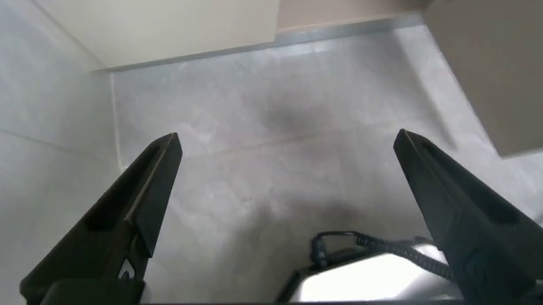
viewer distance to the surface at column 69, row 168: 51.7 cm
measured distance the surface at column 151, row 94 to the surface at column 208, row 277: 49.5 cm
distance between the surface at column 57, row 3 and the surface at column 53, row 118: 18.9 cm
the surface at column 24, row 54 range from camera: 45.1 cm
